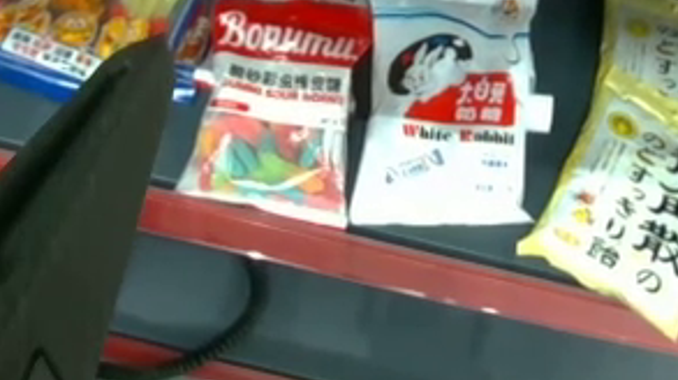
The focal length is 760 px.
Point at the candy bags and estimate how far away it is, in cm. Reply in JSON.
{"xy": [452, 100], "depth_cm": 59.8}
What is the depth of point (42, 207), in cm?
8.6
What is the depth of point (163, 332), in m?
0.89
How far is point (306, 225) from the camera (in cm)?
57.5
